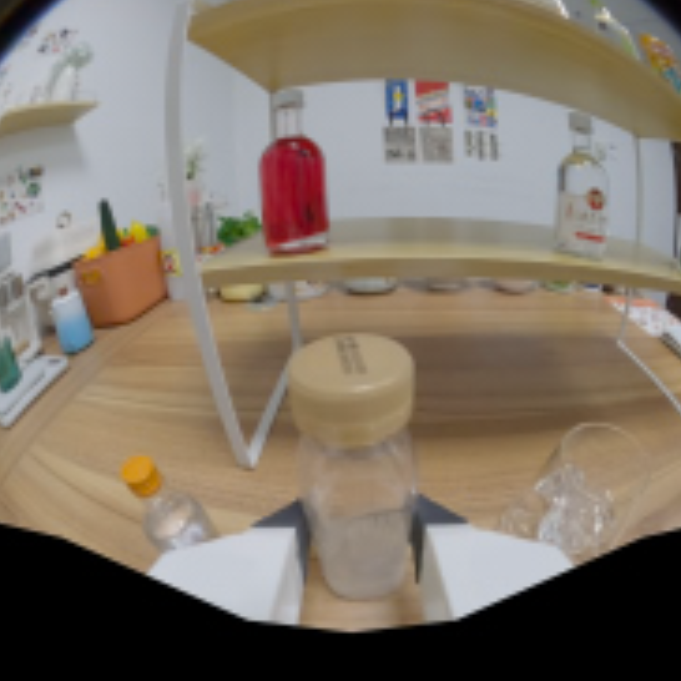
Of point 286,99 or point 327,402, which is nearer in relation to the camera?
point 327,402

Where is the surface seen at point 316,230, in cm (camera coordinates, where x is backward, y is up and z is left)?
(-17.6, 6.2, 1.4)

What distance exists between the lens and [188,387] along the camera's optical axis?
0.352 meters

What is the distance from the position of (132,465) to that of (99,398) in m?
0.308

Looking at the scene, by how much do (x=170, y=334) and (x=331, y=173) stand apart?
1.648 m

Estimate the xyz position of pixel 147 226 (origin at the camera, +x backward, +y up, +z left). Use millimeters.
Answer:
(-610, 255, 436)

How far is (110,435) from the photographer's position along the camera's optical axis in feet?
0.890

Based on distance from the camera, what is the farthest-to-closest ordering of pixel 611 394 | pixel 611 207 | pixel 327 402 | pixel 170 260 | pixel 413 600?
pixel 611 207, pixel 170 260, pixel 611 394, pixel 413 600, pixel 327 402

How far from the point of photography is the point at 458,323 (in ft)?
1.502

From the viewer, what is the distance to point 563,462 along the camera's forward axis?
12.4 cm

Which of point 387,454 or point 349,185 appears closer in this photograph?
point 387,454

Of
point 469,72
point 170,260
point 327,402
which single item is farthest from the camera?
point 170,260

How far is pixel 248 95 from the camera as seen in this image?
1.578 m

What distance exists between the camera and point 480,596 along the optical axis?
0.164ft

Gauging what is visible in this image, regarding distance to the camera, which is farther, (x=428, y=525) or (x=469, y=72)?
(x=469, y=72)

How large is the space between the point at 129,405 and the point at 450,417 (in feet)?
1.148

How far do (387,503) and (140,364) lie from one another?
1.438 ft

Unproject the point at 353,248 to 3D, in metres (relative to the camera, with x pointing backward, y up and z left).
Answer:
(-0.181, 0.052, -0.007)

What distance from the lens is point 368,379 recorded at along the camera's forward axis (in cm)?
8.5

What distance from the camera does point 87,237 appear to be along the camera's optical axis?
1.857 ft

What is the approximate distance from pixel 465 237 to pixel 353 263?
97mm

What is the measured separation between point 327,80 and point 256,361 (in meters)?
0.337

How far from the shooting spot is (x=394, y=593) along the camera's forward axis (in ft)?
0.463
